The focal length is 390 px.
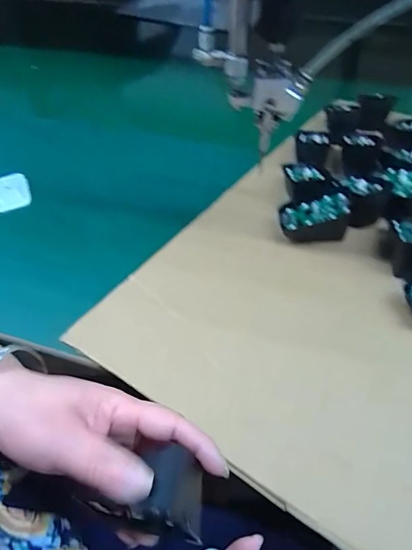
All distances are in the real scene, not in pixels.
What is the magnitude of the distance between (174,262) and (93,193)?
0.554ft

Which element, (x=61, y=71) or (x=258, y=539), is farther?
(x=61, y=71)

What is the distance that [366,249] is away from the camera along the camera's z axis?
1.306 ft

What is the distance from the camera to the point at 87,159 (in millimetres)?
566

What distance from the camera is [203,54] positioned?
314mm

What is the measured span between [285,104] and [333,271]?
5.78 inches

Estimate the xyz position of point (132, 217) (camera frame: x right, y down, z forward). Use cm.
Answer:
(-8.2, -5.8, 46.3)

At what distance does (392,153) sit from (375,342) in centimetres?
26.6

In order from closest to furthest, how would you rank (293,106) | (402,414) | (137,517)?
(137,517), (402,414), (293,106)

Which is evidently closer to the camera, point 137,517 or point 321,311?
point 137,517

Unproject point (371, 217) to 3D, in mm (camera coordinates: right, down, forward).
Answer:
(170, -53, 416)

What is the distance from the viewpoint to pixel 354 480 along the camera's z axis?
0.243m

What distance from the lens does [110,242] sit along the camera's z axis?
17.15 inches

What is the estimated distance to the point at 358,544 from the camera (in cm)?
21.5

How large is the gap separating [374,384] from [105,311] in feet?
0.779

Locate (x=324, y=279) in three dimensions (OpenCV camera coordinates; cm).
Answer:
(11.1, 0.9, 36.9)

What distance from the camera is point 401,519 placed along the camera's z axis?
0.737 ft

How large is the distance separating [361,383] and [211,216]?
0.793 ft

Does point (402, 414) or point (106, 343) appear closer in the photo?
point (402, 414)

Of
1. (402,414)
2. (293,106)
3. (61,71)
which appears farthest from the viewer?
(61,71)

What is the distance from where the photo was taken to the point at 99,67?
0.782m

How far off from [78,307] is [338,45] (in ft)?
0.933

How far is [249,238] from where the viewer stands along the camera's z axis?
418mm
